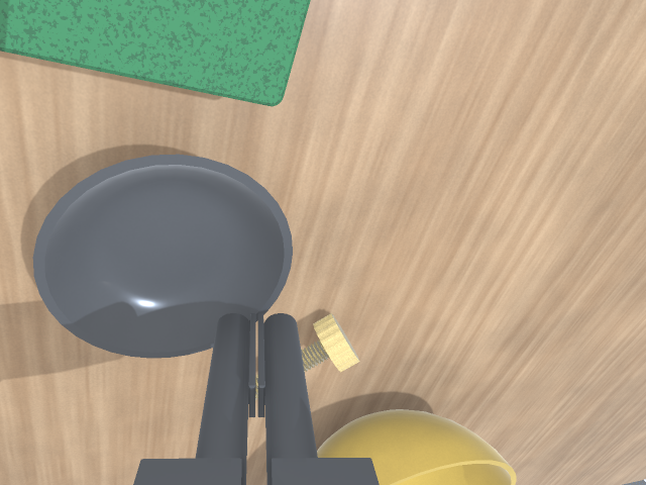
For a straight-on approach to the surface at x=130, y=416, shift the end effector 2.4 inches left and 2.6 inches down.
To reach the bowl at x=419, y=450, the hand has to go right.
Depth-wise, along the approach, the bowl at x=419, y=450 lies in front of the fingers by 0.6 inches.
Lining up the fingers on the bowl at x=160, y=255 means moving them 1.3 inches left and 1.0 inches up.
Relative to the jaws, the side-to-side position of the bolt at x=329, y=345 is 1.2 inches right.
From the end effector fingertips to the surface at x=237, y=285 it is 0.7 inches.
